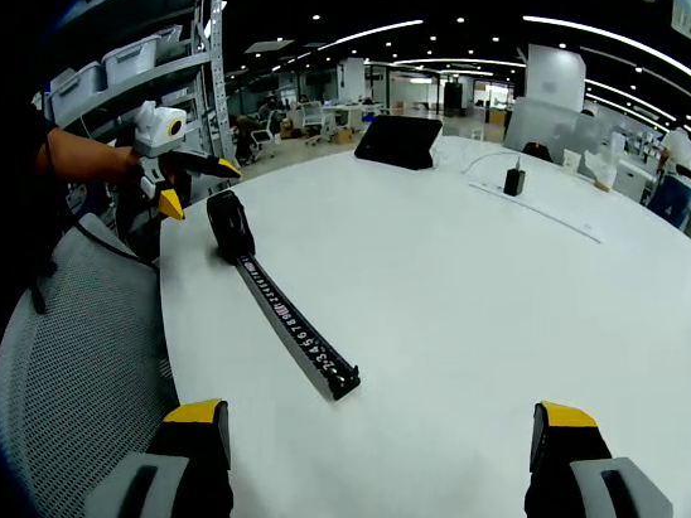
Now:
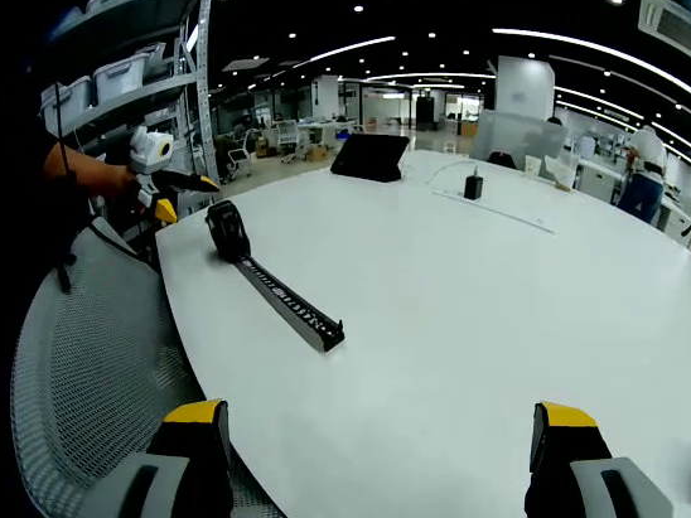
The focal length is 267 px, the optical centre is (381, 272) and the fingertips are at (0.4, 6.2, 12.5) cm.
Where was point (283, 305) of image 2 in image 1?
[283, 326]
